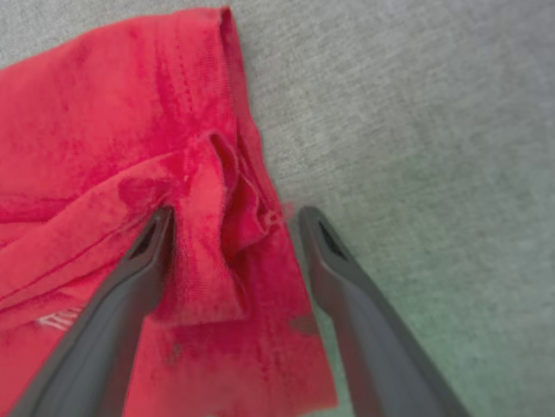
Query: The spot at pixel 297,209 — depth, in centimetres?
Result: 9.6cm.
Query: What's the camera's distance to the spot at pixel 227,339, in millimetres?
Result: 93mm.
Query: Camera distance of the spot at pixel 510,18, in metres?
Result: 0.090m.
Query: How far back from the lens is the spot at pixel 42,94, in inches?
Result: 3.5in.
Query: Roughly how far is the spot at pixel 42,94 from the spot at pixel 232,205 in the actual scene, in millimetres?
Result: 71mm.
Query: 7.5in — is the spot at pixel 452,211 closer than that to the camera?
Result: Yes.
